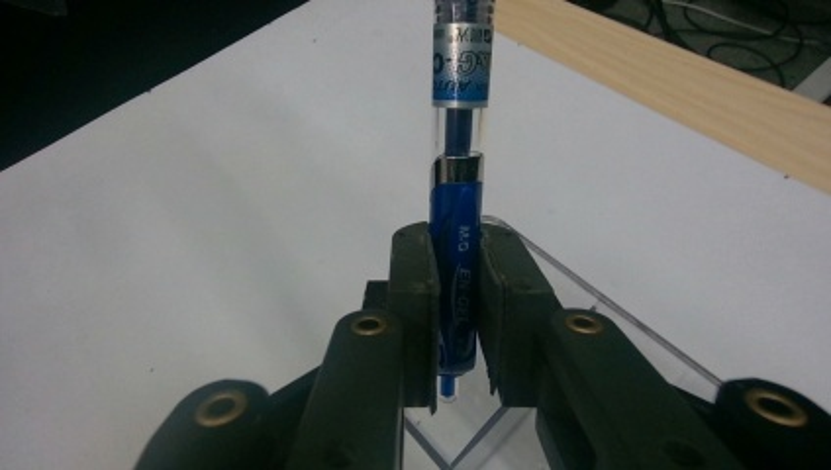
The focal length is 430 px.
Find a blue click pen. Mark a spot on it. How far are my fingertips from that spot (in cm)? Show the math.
Where the fingertips would meet: pixel (447, 266), depth ~ 11.2 cm
Blue click pen: pixel (463, 30), depth ~ 8.1 cm
Forward = object depth - fingertip depth = 8.1 - 11.2 = -3.1 cm
Right of the fingertips ~ 0.1 cm
Down from the fingertips ~ -4.8 cm
Distance = sqrt(forward**2 + right**2 + down**2) = sqrt((-3.1)**2 + 0.1**2 + (-4.8)**2) = 5.7 cm
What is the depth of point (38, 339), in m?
0.24
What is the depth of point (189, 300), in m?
0.24
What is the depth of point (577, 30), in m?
0.36
